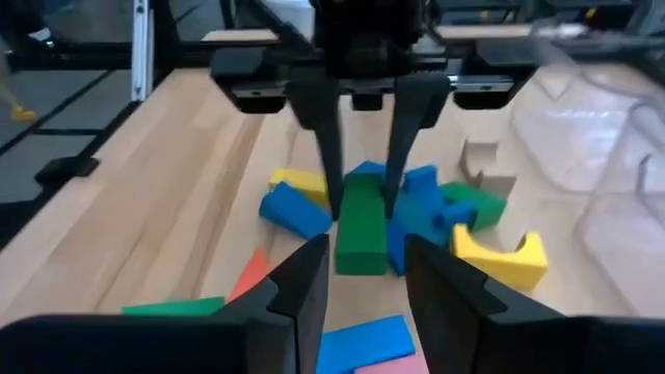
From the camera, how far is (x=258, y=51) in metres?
0.197

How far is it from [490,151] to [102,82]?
2855mm

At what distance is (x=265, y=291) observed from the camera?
0.068 m

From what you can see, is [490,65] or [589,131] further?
[589,131]

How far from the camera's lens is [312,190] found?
0.310 m

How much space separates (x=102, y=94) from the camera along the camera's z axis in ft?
7.450

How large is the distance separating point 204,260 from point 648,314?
0.322 meters

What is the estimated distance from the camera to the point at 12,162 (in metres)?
1.722

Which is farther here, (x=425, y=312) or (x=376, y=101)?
(x=376, y=101)

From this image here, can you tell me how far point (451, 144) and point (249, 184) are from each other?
224mm

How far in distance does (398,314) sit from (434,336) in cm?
16.4

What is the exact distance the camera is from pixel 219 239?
0.288m

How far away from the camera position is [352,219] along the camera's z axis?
0.558 ft

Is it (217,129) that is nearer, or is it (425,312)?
(425,312)

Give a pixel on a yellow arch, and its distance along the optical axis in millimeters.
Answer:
(499, 255), 233 millimeters

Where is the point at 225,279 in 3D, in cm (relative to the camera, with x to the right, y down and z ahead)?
(-8.5, 7.0, 25.9)

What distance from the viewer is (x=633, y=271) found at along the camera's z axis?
0.251 m

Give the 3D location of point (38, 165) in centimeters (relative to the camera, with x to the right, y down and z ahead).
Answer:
(-151.0, -11.5, 170.1)
